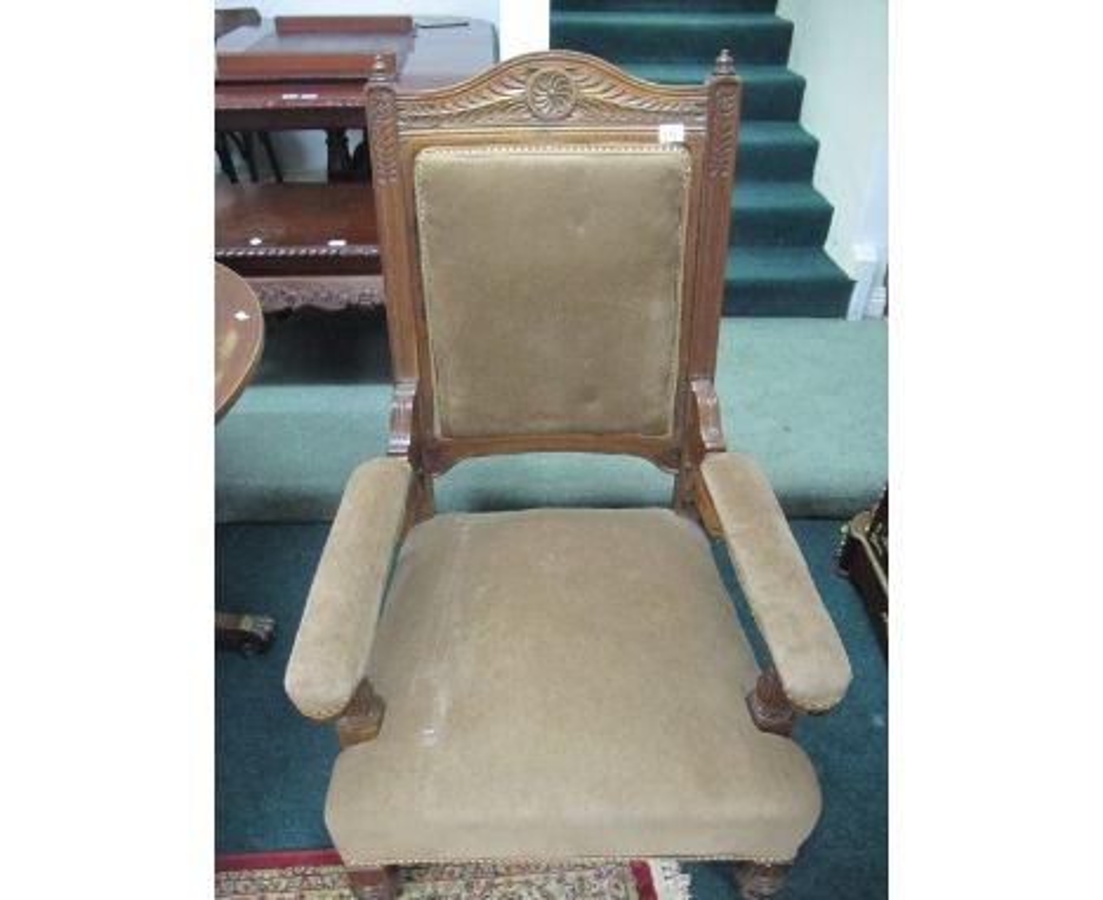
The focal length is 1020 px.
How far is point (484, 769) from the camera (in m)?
1.382
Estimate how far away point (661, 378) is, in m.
1.707
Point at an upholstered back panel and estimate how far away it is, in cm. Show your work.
Pixel: (552, 286)
Endpoints: (552, 147), (555, 432)
Size in the image = √((555 - 552)² + (432 - 147)²) = 285 px
Real size ≈ 45.6 cm
Depth = focal length × real size / size in the image = 1020 × 45.6 / 285 = 163.2 cm
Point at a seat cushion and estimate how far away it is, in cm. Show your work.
Pixel: (566, 703)
Endpoints: (373, 679), (807, 759)
Size in the image = √((807 - 373)² + (759 - 679)²) = 441 px
Real size ≈ 62.6 cm
Depth = focal length × real size / size in the image = 1020 × 62.6 / 441 = 144.8 cm
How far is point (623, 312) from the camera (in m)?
1.650
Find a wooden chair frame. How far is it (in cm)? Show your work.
Pixel: (557, 118)
Endpoints: (547, 53), (566, 448)
Size in the image = √((566 - 547)² + (448 - 53)²) = 395 px
Real size ≈ 60.3 cm
Depth = focal length × real size / size in the image = 1020 × 60.3 / 395 = 155.7 cm
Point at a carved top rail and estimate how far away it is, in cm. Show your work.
Pixel: (547, 97)
Endpoints: (373, 78), (705, 100)
Size in the image = √((705 - 373)² + (100 - 78)²) = 333 px
Real size ≈ 50.3 cm
Depth = focal length × real size / size in the image = 1020 × 50.3 / 333 = 154.1 cm
